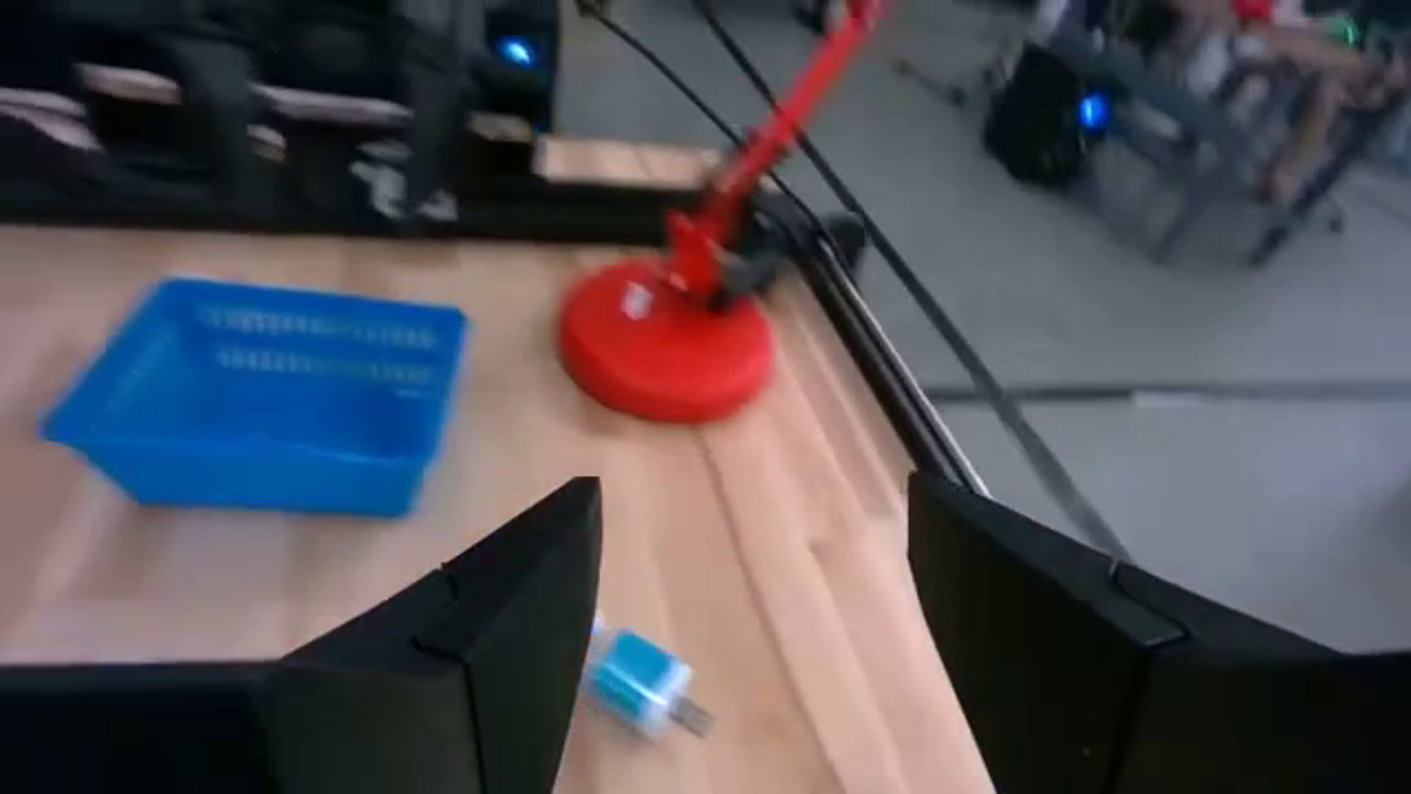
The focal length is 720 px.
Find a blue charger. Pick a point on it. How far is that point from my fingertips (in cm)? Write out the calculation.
Where the fingertips would meet: at (770, 512), depth ≈ 10.9 cm
Blue charger: at (642, 678), depth ≈ 29.3 cm
Ahead = object depth − fingertip depth = 29.3 − 10.9 = 18.4 cm
Right of the fingertips ≈ -3.4 cm
Down from the fingertips ≈ 9.9 cm
Distance = √(ahead² + right² + down²) = √(18.4² + (-3.4)² + 9.9²) = 21.2 cm
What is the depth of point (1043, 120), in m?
2.899
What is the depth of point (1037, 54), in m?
2.942
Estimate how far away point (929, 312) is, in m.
2.176
